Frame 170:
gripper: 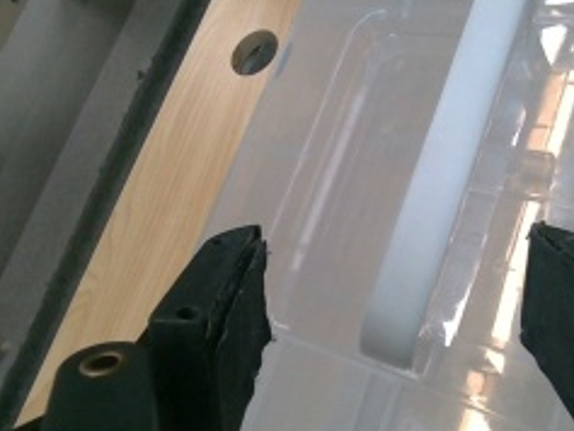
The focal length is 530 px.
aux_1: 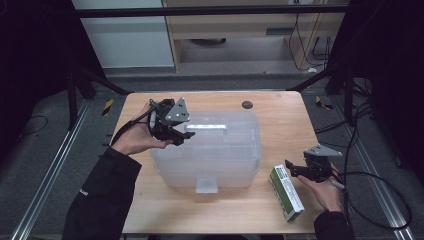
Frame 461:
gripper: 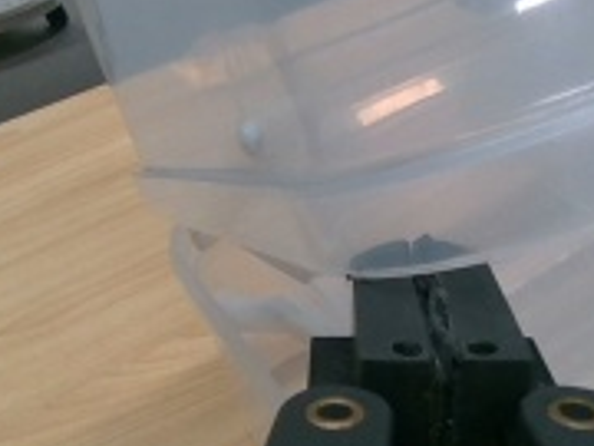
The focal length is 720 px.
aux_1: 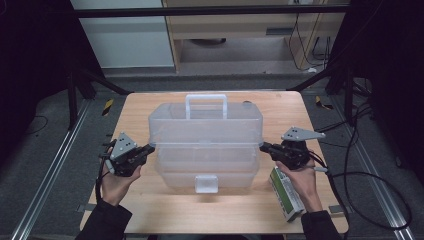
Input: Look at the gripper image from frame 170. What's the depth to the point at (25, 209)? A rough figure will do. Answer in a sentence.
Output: The point at (25, 209) sits about 1617 mm away.
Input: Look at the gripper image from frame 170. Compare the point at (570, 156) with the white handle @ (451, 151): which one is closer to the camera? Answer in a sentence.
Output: Pretty sure it's the white handle @ (451, 151).
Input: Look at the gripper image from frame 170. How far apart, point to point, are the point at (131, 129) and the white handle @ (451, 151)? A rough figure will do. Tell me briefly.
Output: Approximately 1501 mm.
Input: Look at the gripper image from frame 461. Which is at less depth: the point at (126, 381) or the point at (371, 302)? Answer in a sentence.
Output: The point at (371, 302) sits closer.
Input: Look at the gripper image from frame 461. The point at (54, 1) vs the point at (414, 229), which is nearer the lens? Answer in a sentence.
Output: The point at (414, 229) is in front.
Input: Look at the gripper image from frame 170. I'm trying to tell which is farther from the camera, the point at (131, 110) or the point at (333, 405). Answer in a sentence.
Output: That would be the point at (131, 110).
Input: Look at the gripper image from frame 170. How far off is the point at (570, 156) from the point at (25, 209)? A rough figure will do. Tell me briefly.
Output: About 1601 mm, straight-line.
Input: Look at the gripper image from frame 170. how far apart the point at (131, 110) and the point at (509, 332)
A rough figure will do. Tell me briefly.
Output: ~1424 mm
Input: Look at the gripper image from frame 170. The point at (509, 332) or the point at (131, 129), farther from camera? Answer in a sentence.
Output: The point at (131, 129) is deeper.
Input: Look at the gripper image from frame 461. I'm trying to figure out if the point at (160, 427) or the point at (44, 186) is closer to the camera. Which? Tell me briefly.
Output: The point at (160, 427), I think.
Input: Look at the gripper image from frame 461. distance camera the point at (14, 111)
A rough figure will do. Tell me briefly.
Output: Around 1649 mm.
